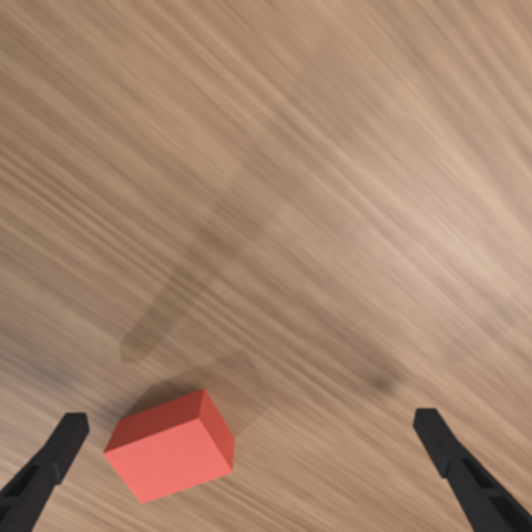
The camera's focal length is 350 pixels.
1. With respect to the TCP, which is closer, the block or the spot at pixel x=390, y=111?
(A) the block
(B) the spot at pixel x=390, y=111
A
2. Do you know how far the fingertips are from the spot at pixel x=241, y=137?
(A) 9 cm
(B) 13 cm
A
